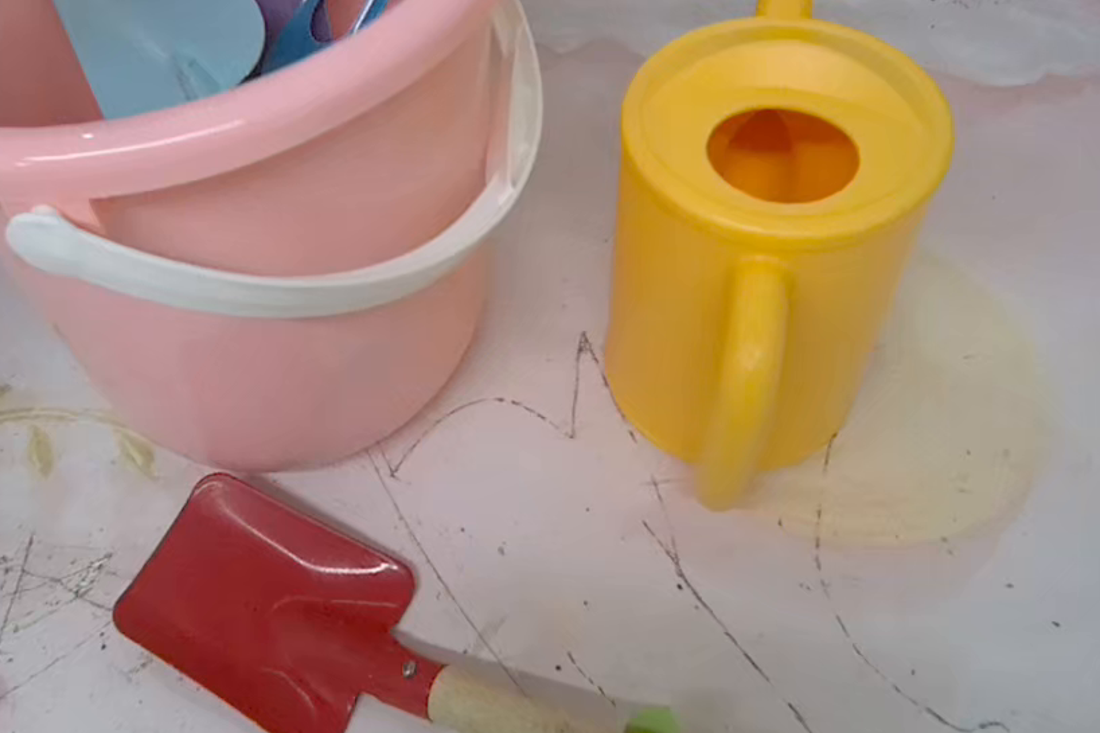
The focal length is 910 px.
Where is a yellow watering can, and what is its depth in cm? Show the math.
Pixel: (787, 129)
Opposite edges: (621, 136), (908, 251)
Apparent size = √((908 - 621)² + (251 - 136)²) = 309 px
Actual size ≈ 8.6 cm
Distance from the camera = focal length · actual size / apparent size = 910 · 8.6 / 309 = 25.3 cm
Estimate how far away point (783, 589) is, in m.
0.310
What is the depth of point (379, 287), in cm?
24.1
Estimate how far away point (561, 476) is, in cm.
34.6
